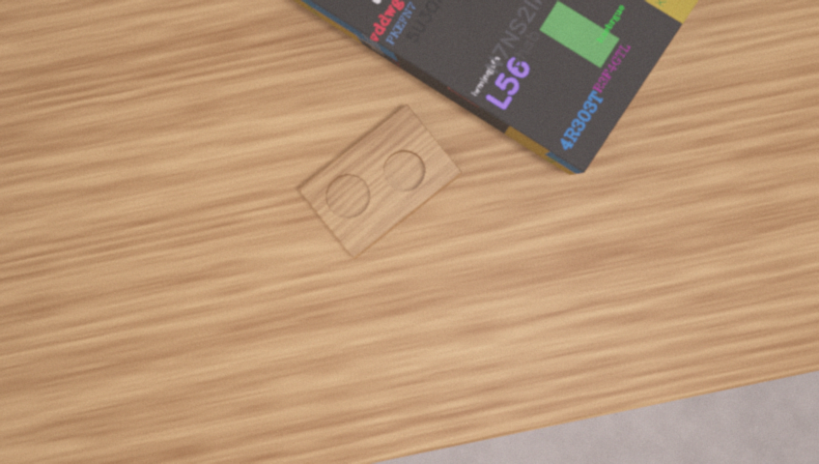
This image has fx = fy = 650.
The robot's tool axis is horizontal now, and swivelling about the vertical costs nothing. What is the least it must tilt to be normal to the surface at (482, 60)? Roughly 81°.
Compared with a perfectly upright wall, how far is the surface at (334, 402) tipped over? Roughly 90°.
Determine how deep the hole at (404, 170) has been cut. Roughly 0.2 inches.
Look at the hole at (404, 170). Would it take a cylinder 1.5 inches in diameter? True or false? False.
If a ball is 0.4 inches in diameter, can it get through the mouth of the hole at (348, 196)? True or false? True.
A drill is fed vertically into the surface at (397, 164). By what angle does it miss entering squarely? Roughly 0°.
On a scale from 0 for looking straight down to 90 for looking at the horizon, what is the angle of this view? Roughly 4°.
